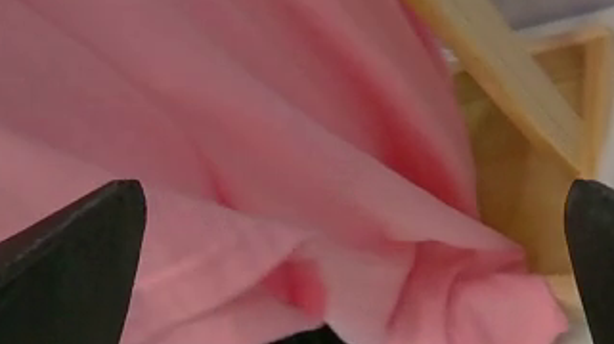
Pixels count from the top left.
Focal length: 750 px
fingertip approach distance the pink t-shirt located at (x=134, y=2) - 16.6 centimeters.
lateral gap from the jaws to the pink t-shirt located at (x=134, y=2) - Left by 9.9 centimeters.
